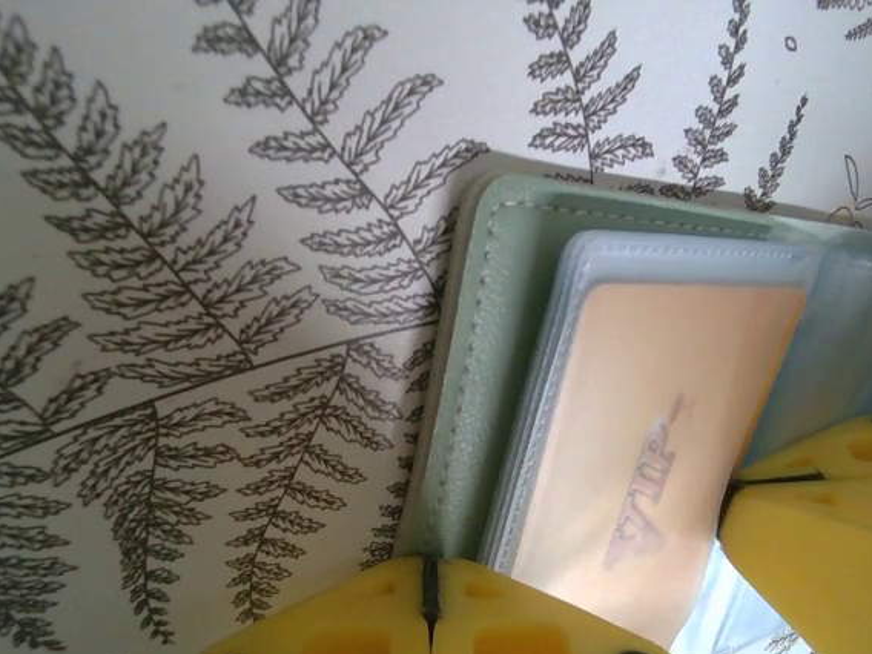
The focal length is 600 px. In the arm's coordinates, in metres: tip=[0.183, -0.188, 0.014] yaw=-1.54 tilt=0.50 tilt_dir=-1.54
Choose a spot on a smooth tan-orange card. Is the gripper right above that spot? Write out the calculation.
Smooth tan-orange card: pixel (674, 364)
Going straight down, the gripper lands at: (417, 572)
Error right in the image ≈ 0.040 m
Error up in the image ≈ 0.032 m
Image right, in the arm's axes = (cos(yaw), sin(yaw)) = (cos(-1.54), sin(-1.54)) = (0.031, -1.000)
Image up, in the arm's axes = (-sin(yaw), cos(yaw)) = (1.000, 0.031)
Move = error right * image right + error up * image up = 0.040 * (0.031, -1.000) + 0.032 * (1.000, 0.031) = (0.033, -0.039) m
Goal = tip + move = (0.183, -0.188) + (0.033, -0.039) = (0.216, -0.227) m
Distance to move = sqrt(0.033^2 + (-0.039)^2) = 0.051 m
Lined up (within 0.02 m)? 0.051 >= 0.02, so no
